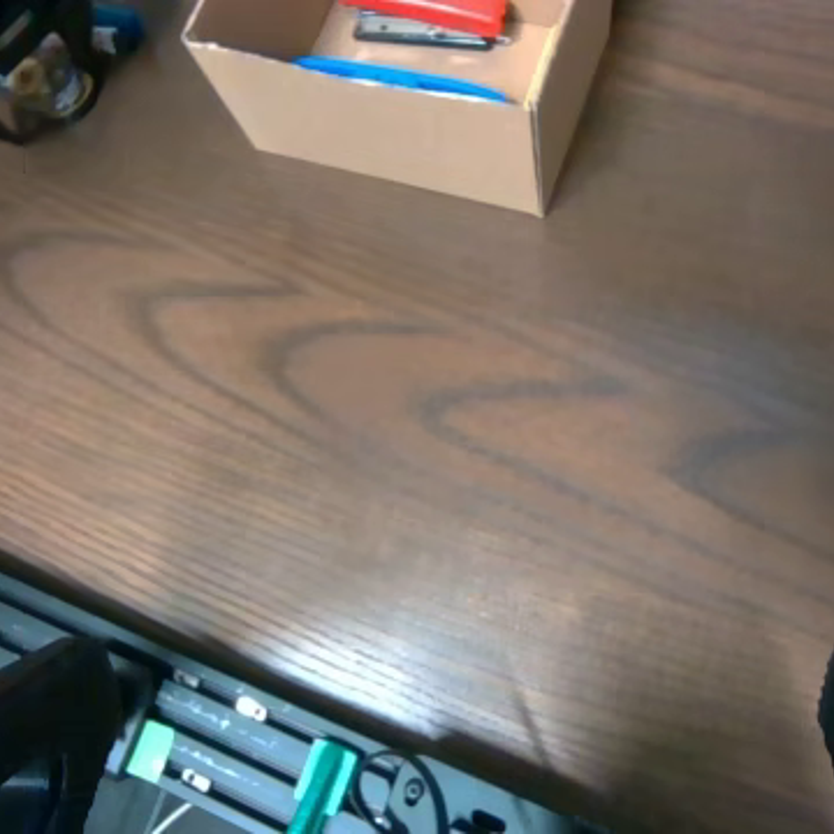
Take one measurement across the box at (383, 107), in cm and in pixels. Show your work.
True size ≈ 19.7 cm
Edges: (230, 107), (580, 107)
Apparent size = 580 − 230 = 350 px
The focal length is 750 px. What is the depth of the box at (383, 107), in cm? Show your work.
Distance = focal length × true size / apparent size = 750 × 19.7 / 350 = 42.2 cm
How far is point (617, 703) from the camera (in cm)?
35.8
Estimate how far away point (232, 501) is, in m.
0.413
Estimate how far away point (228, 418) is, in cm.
42.8
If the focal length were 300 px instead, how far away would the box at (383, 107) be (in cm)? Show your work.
Distance = focal length × true size / apparent size = 300 × 19.7 / 350 = 16.9 cm
